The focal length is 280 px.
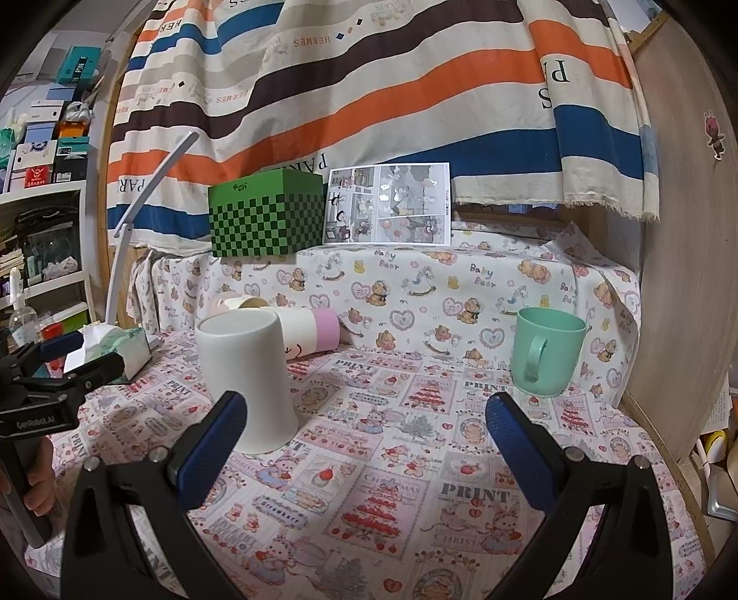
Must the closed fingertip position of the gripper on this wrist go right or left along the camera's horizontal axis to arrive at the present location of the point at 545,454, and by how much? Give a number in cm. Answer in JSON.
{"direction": "right", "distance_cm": 5.0}

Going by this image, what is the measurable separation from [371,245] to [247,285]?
229 mm

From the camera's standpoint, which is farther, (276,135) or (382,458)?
(276,135)

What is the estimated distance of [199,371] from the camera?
1.125 feet

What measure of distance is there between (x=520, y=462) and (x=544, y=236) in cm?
45.8

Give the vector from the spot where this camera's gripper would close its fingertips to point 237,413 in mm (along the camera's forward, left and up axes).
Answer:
(-36, 50, -2)

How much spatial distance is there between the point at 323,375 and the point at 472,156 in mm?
397

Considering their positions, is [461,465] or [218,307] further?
[218,307]

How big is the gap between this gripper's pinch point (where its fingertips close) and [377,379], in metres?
0.219

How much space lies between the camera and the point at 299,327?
367mm

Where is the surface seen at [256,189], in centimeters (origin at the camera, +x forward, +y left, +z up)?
(38.6, 17.2, 18.7)

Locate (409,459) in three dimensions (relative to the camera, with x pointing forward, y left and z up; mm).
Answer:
(211, -35, -124)

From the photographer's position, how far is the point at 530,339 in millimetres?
269

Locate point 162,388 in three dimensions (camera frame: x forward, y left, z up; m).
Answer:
(0.289, 0.267, -0.101)

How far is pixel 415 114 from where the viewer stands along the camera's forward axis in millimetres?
414

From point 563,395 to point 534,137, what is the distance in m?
0.344

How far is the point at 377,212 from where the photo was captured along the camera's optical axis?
0.474 m

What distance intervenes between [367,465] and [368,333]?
241mm

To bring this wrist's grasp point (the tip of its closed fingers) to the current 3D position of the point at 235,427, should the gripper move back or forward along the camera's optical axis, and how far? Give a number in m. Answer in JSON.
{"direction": "back", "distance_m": 0.039}

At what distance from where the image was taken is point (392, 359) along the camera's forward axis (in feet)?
1.294

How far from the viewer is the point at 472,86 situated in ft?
0.985

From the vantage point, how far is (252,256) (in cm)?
45.3

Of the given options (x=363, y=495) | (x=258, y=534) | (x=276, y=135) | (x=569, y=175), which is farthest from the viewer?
(x=276, y=135)

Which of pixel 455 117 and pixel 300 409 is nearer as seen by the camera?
pixel 300 409

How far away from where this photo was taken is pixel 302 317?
1.235ft

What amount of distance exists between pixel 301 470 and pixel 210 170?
1.881 feet

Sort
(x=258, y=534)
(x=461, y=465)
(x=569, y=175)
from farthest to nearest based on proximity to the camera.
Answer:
1. (x=569, y=175)
2. (x=461, y=465)
3. (x=258, y=534)
